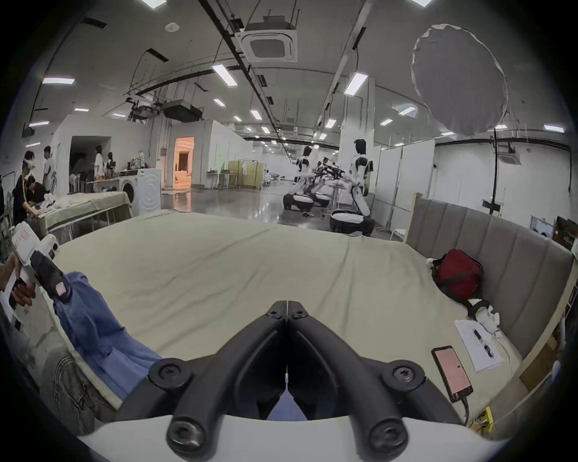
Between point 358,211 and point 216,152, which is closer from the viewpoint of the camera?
point 358,211

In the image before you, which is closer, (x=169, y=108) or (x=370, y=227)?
(x=370, y=227)

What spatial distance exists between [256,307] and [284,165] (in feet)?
24.167

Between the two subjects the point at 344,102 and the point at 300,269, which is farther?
the point at 344,102

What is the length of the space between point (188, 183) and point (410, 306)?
8308 millimetres

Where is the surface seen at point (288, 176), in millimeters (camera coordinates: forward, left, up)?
(7178, 22, 2387)

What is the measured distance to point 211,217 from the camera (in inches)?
43.86

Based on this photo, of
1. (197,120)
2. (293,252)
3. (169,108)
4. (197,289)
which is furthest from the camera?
(197,120)

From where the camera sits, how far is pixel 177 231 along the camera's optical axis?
0.797 metres

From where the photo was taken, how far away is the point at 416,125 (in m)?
5.291

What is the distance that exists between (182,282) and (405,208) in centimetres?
325.5

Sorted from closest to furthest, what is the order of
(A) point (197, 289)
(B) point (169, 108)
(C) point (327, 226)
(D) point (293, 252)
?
(A) point (197, 289) → (D) point (293, 252) → (C) point (327, 226) → (B) point (169, 108)

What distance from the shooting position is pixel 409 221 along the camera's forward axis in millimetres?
1050

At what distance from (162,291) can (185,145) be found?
8284 mm

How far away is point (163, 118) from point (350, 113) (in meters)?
7.727

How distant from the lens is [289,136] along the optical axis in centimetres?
745.2

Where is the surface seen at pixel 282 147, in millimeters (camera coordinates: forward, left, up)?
(7187, 283, 3800)

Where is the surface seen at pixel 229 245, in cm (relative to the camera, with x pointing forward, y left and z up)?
(72.3, 26.1, -6.2)

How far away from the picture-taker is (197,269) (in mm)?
506

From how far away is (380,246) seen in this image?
94.0 cm

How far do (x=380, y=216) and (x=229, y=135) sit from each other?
7.290 meters

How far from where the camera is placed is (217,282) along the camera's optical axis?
0.461 metres

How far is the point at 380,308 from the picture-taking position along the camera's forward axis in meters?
0.419
